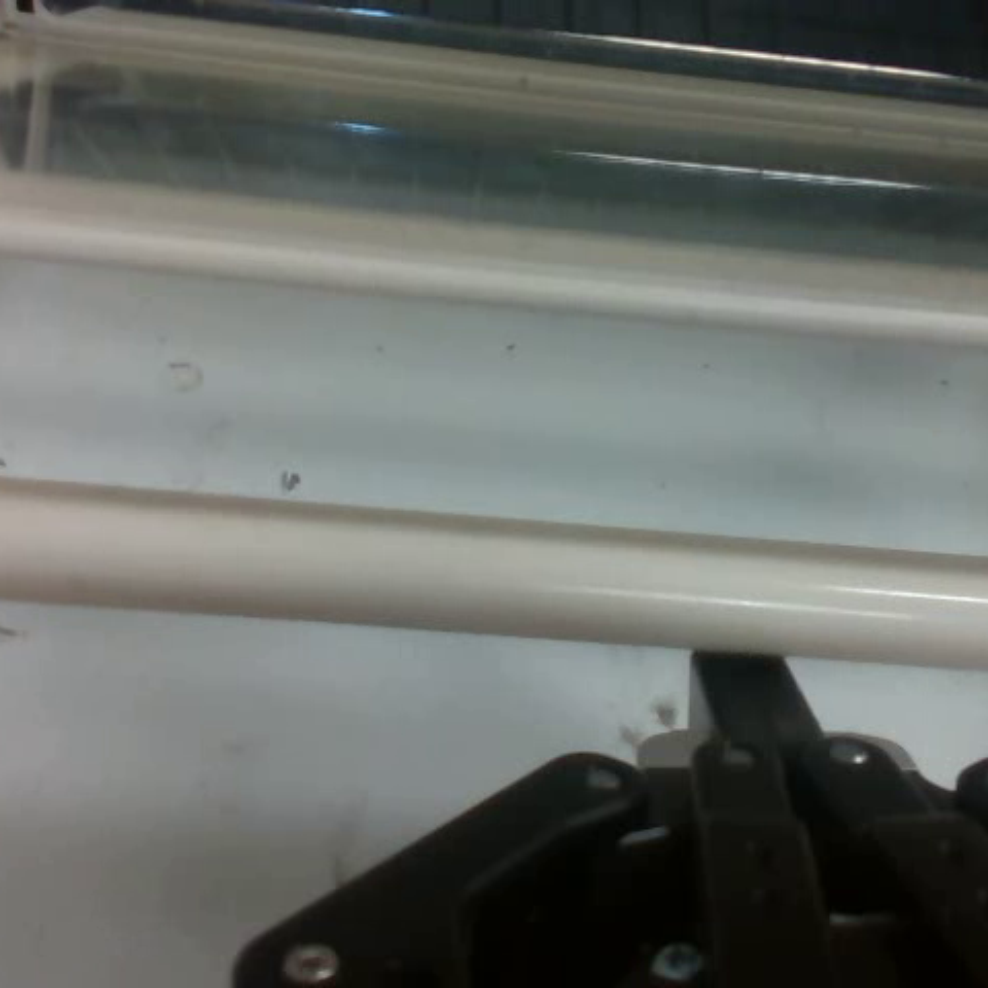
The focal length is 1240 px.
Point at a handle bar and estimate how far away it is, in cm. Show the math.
Position in the image: (536, 577)
Endpoints: (528, 637), (537, 524)
Apparent size = sqrt((537 - 528)^2 + (637 - 524)^2) = 113 px
True size: about 1.7 cm
Distance = focal length * true size / apparent size = 1240 * 1.7 / 113 = 18.7 cm
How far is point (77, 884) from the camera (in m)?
0.270
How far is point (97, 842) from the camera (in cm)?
27.6
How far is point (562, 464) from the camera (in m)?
0.364
